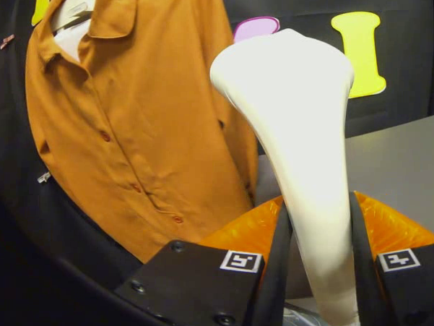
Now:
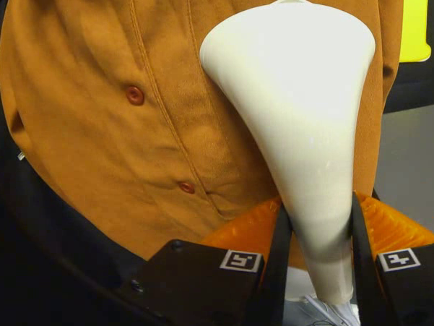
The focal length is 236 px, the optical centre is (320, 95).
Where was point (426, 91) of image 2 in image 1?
[391, 119]
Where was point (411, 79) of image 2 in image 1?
[372, 111]
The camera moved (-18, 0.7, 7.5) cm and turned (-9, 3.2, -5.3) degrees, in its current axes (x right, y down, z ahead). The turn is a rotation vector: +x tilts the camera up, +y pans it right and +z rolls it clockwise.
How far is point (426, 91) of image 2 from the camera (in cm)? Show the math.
Match in image 1: (391, 119)
Lens distortion: too large to triangulate
Depth ≈ 86.9 cm
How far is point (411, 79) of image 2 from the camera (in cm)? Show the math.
Match in image 1: (372, 111)
Lens distortion: too large to triangulate
Depth ≈ 81.6 cm
